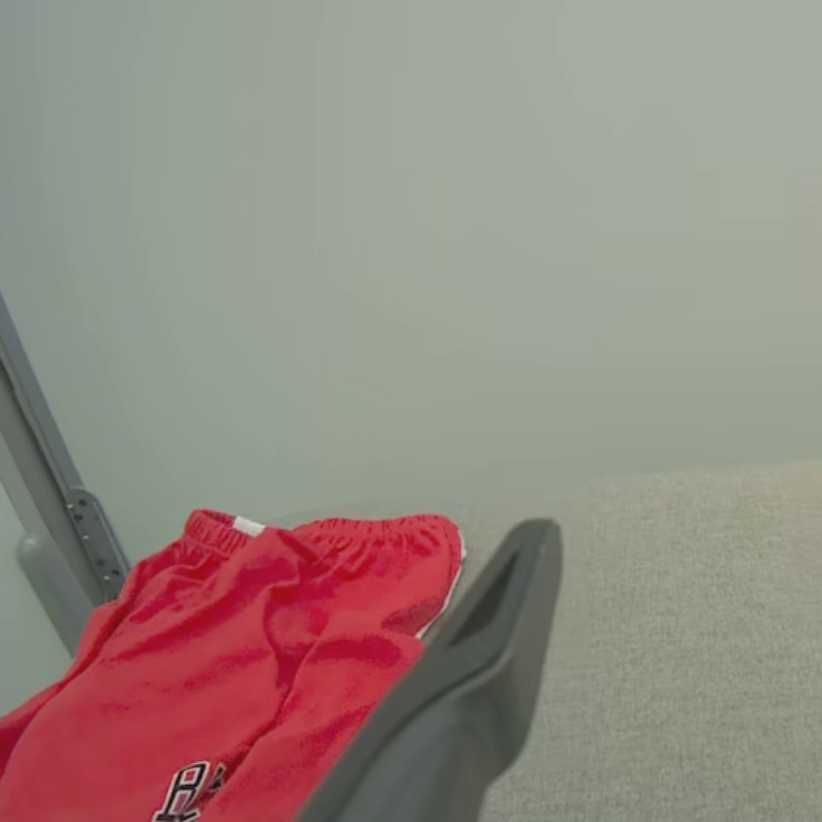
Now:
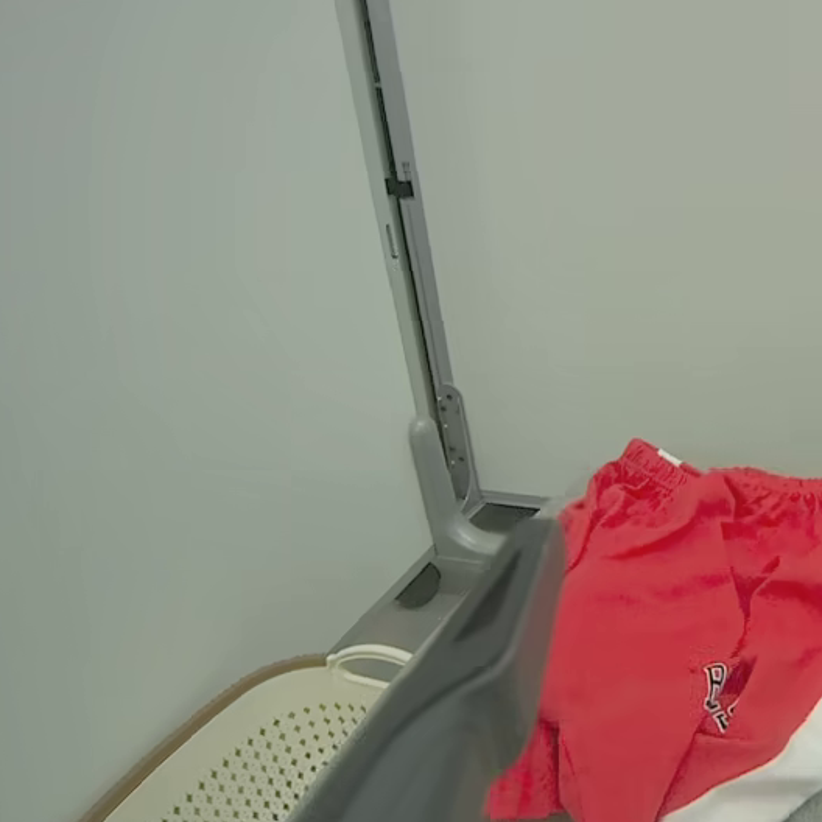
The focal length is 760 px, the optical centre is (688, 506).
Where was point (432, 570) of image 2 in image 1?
hidden
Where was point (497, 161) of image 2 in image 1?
[86, 227]
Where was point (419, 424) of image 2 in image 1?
[29, 541]
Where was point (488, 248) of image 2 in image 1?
[98, 325]
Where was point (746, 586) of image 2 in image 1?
[291, 656]
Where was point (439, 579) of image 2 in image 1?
hidden
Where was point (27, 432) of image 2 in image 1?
out of view
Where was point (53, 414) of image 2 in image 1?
out of view
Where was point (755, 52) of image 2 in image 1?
[349, 82]
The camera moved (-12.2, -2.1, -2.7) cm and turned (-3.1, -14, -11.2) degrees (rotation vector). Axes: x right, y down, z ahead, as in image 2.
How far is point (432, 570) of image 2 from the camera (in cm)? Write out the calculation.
Match in image 1: hidden, so can't triangulate
Depth: about 99.7 cm
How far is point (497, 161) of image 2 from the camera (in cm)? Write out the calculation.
Match in image 1: (86, 227)
Lens distortion: too large to triangulate
Depth: about 86.0 cm
